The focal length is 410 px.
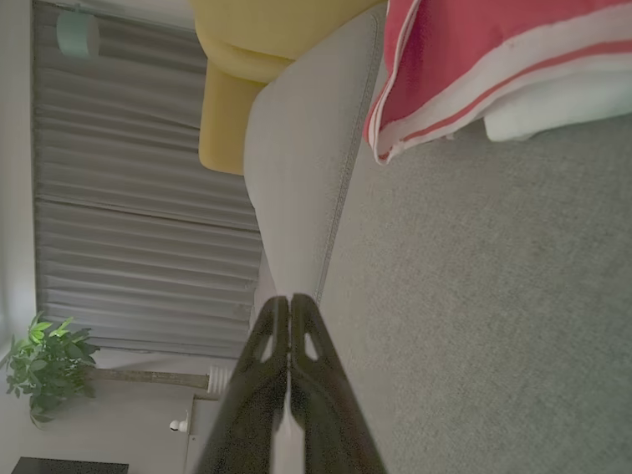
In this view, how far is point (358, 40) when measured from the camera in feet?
1.954

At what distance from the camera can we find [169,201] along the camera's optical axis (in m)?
3.527

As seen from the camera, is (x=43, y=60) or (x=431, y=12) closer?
(x=431, y=12)

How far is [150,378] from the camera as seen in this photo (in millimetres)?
3315

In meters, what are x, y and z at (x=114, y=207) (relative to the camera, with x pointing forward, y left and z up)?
(3.436, 1.719, 0.251)

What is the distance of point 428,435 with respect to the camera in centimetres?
20.5

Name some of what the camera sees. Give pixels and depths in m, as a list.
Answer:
- garment (527, 17): 0.148 m

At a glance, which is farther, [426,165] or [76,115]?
[76,115]

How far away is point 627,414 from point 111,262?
3938 mm

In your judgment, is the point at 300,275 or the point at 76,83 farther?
the point at 76,83

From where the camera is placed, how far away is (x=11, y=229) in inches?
129.21

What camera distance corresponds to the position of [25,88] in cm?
304.2

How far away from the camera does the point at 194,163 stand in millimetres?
3482

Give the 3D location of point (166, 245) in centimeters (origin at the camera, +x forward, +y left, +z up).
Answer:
(362.7, 133.8, -7.5)

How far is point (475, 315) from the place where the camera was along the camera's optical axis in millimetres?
192

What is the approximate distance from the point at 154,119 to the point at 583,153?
358.0 centimetres

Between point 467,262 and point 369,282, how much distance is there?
0.358ft

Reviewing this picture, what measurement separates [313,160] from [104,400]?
3.385m
